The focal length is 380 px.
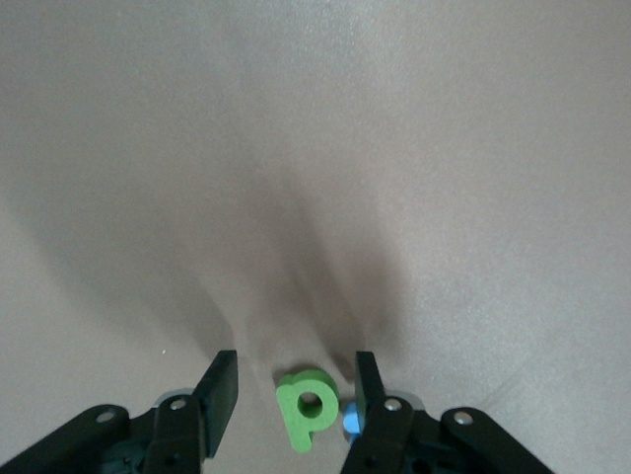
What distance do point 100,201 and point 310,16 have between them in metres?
0.108

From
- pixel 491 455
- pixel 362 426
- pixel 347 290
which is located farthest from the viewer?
pixel 347 290

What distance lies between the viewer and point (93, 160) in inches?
5.88

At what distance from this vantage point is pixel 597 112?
0.134 meters

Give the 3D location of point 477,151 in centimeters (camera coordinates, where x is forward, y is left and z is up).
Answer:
(14.0, -5.8, 3.3)

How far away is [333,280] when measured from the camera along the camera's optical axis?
0.498 ft

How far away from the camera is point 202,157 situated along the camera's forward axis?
14.7cm

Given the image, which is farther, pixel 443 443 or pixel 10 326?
pixel 10 326

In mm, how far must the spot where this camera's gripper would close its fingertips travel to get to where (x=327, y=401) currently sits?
17

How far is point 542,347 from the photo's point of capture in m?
0.151

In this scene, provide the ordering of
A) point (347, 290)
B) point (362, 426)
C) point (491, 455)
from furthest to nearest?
1. point (347, 290)
2. point (362, 426)
3. point (491, 455)

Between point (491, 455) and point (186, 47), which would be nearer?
point (491, 455)

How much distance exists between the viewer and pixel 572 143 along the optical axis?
13.7 cm

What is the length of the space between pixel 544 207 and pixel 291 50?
0.110 meters

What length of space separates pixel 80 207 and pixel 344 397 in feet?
0.438

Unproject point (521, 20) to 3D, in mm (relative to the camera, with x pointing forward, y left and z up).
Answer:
(131, -70, 76)

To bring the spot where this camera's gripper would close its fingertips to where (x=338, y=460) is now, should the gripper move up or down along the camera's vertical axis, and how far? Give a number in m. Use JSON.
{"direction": "down", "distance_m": 0.034}

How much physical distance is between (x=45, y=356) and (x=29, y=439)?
0.043 m

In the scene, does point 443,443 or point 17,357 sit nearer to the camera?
point 443,443

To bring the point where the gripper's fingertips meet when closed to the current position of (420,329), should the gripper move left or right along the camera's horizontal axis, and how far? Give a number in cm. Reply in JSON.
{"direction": "right", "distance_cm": 5.1}

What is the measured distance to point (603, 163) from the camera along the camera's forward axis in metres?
0.137

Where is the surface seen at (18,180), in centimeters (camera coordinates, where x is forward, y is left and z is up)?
(15.3, 12.1, 2.5)

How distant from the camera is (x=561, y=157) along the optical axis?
5.43 inches

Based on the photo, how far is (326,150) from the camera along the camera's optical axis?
0.470ft

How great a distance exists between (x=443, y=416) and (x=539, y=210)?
84 millimetres

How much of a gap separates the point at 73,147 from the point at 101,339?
8.0cm

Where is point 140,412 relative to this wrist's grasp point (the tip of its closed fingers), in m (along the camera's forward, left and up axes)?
(0.003, 0.069, -0.013)
